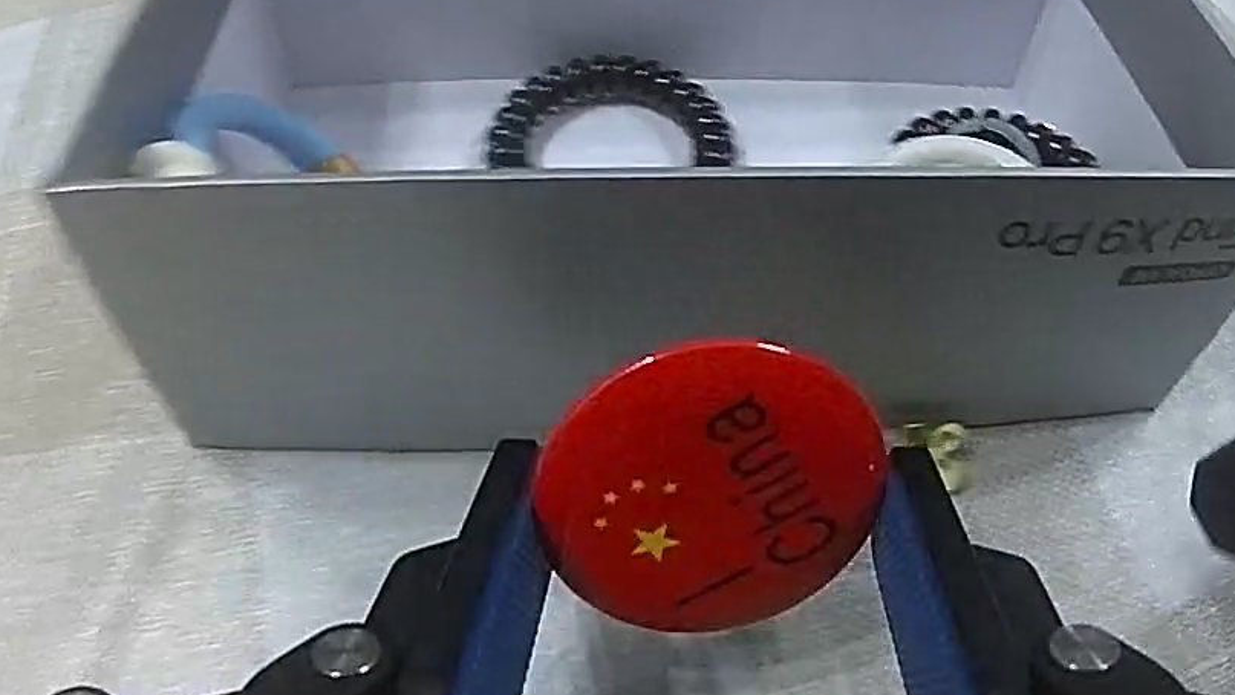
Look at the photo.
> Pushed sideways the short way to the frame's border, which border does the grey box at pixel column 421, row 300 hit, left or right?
Left
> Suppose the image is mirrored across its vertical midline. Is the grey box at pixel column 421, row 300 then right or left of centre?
Right
